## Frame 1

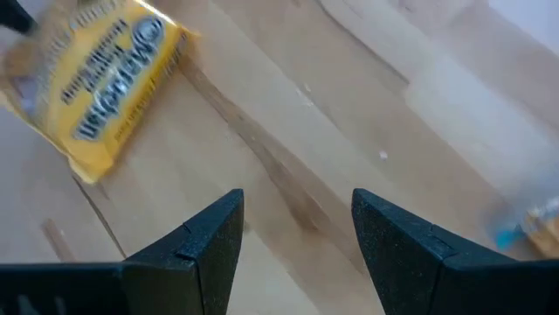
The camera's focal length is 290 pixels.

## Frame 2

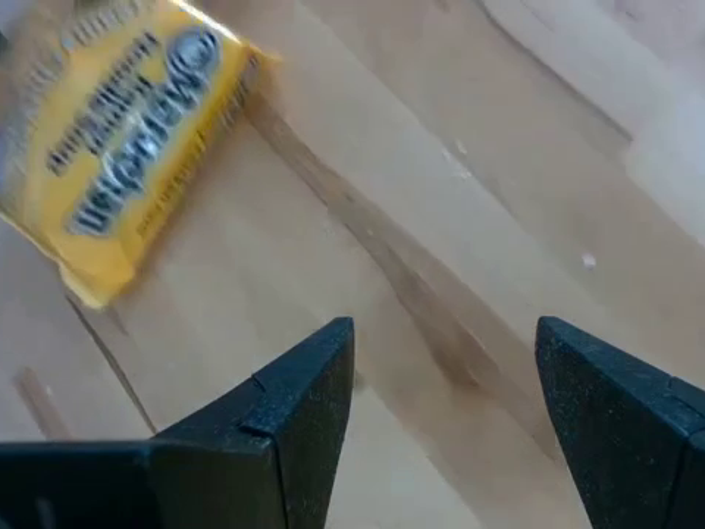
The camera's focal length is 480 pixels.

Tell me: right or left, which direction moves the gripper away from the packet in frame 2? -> Right.
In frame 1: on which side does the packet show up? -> Left.
